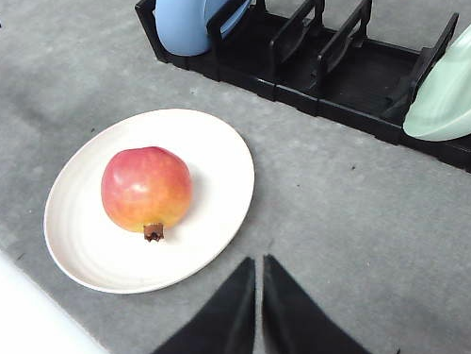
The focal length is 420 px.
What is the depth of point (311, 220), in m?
0.39
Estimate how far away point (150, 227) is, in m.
0.35
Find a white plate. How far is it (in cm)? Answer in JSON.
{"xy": [108, 259], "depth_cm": 38.4}
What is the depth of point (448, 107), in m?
0.40
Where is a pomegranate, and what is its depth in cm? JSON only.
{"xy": [146, 183], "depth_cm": 34.3}
